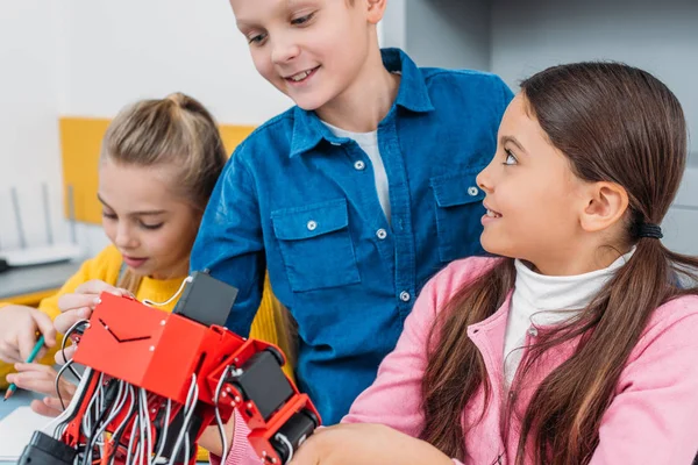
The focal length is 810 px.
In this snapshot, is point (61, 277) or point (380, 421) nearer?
point (380, 421)

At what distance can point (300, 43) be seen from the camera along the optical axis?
3.10 ft

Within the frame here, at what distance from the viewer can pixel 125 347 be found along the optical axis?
582 millimetres

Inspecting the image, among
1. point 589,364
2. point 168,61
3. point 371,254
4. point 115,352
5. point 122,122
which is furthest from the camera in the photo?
point 168,61

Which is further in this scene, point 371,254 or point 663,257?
point 371,254

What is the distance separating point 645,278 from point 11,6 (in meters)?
1.96

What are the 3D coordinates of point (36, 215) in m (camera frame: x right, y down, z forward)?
(-0.90, -0.05, 2.32)

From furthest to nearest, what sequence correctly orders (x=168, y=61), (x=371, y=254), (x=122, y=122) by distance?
(x=168, y=61) → (x=122, y=122) → (x=371, y=254)

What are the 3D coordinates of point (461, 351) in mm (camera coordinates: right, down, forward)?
(122, 130, 881)

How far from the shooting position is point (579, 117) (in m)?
0.81

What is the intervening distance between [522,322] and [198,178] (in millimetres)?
617

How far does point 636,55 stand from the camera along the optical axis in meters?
1.35

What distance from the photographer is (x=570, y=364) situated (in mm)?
797

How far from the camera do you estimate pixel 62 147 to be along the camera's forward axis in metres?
2.32

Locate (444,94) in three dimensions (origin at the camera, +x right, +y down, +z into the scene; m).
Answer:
(0.13, -0.19, 1.12)

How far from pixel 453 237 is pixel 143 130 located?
1.72 feet

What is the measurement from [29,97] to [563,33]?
1.51 meters

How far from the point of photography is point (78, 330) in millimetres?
660

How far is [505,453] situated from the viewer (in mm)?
840

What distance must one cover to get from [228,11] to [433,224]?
3.11 feet

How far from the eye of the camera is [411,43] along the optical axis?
1.26 m

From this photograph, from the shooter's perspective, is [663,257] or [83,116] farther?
[83,116]

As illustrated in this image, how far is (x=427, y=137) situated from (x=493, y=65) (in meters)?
0.51
